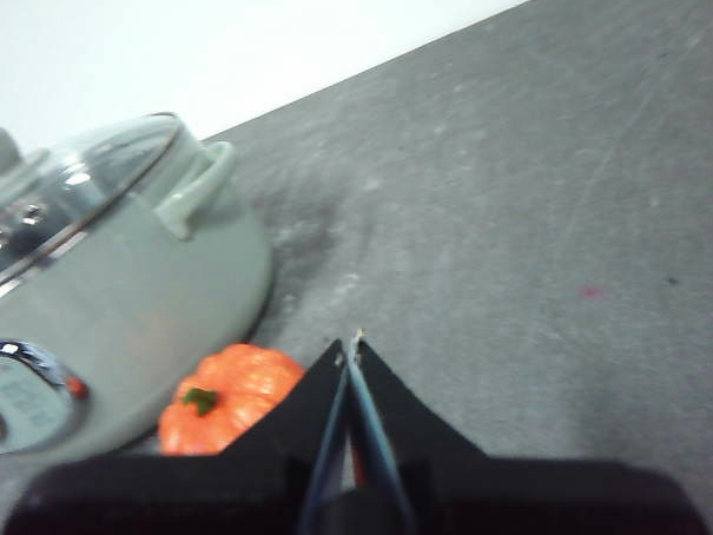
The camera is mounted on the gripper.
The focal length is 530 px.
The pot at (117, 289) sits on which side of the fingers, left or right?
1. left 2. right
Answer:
1
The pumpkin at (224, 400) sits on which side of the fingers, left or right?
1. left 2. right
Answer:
1
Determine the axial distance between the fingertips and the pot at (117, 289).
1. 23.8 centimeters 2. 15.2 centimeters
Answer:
2
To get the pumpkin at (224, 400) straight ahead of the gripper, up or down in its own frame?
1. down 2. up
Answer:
1
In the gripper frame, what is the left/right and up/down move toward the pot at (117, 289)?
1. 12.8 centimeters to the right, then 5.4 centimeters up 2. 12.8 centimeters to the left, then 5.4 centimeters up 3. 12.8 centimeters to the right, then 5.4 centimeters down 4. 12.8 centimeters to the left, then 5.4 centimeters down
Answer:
4
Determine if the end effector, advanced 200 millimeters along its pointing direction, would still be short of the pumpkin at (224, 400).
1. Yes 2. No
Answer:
2
